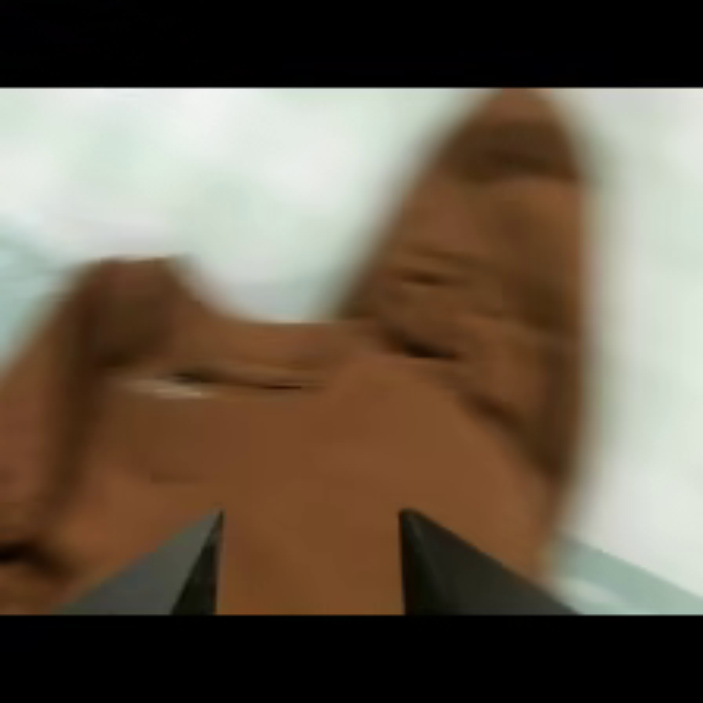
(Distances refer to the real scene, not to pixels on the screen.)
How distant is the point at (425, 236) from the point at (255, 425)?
The segment joining the point at (255, 425) and the point at (425, 236) has a length of 118 millimeters.

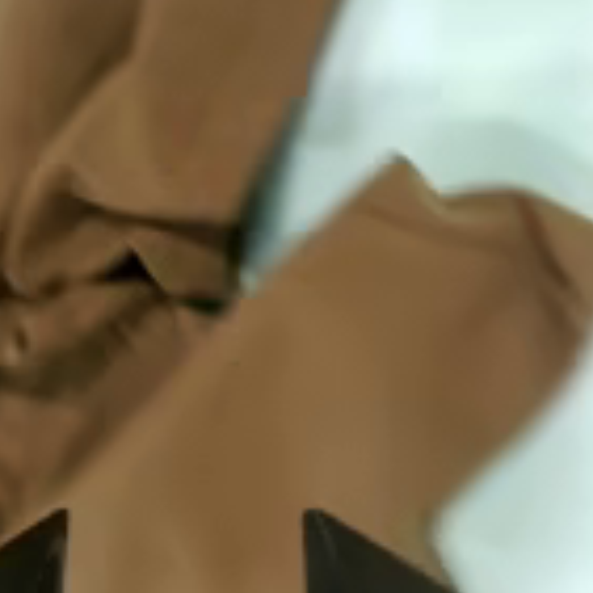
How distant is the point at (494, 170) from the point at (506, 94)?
The segment joining the point at (506, 94) and the point at (494, 170) has a length of 18 millimeters.

